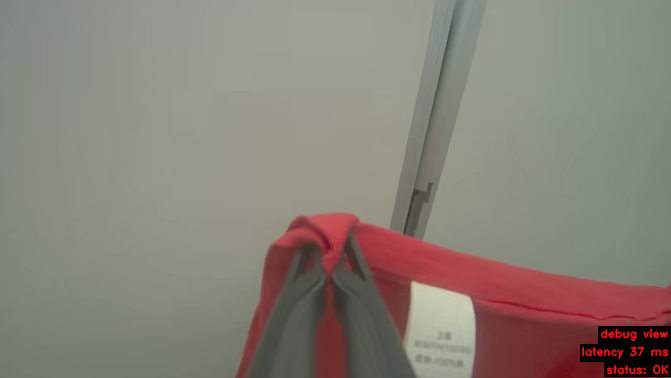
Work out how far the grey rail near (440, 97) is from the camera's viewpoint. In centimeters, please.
It's 45 centimetres away.
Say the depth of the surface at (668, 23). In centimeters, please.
Close to 51 centimetres.
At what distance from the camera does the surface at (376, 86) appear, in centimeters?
That's 41 centimetres.
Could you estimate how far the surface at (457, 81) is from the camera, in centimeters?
Around 45 centimetres.
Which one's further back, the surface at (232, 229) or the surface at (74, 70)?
That would be the surface at (232, 229).
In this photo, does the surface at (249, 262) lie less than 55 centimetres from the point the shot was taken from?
yes
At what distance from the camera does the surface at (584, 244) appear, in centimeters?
That's 65 centimetres.
